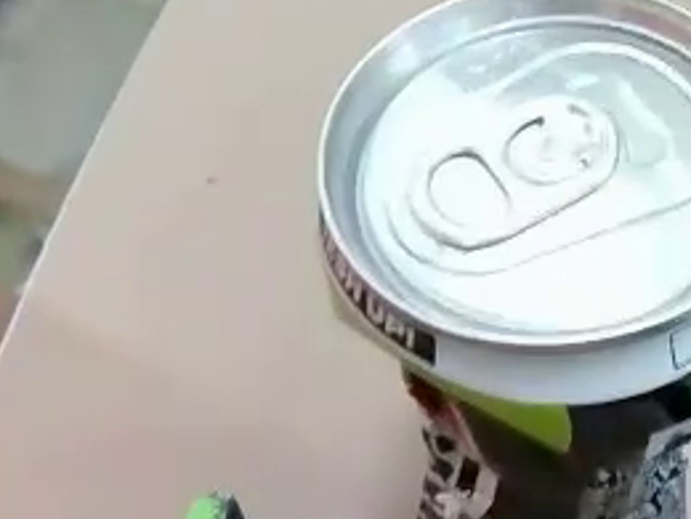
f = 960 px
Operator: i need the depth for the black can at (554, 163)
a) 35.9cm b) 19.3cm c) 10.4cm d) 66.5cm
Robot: c) 10.4cm
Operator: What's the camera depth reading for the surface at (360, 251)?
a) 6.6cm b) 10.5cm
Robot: b) 10.5cm
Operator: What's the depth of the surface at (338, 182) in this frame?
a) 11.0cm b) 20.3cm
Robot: a) 11.0cm
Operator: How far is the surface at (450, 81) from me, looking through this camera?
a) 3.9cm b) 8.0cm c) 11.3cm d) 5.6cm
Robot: c) 11.3cm
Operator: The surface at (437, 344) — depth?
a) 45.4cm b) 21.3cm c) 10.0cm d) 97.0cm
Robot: c) 10.0cm
